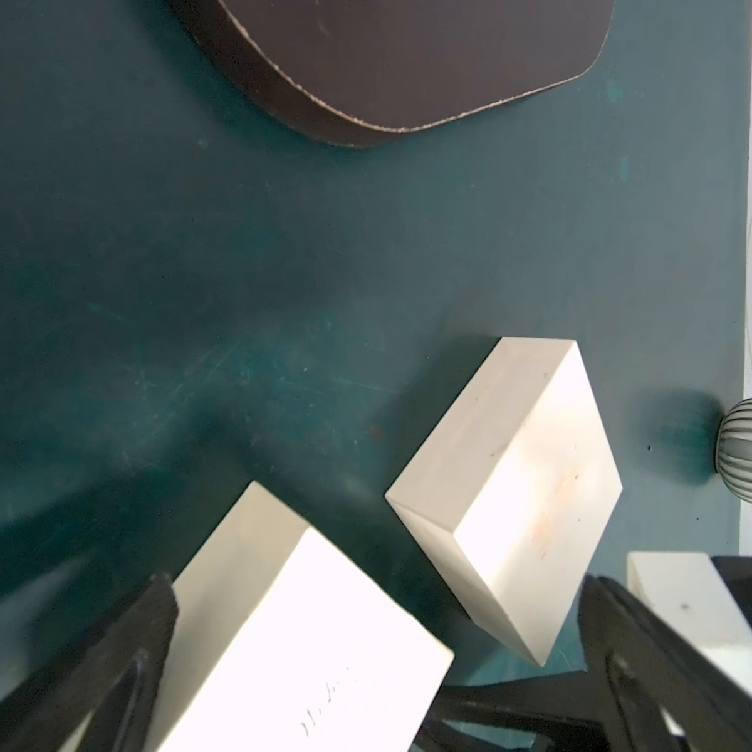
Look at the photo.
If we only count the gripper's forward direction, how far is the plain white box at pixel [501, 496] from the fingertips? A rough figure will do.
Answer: 5 cm.
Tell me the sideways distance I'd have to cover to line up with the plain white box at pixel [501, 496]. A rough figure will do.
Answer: Close to 4 cm to the right.
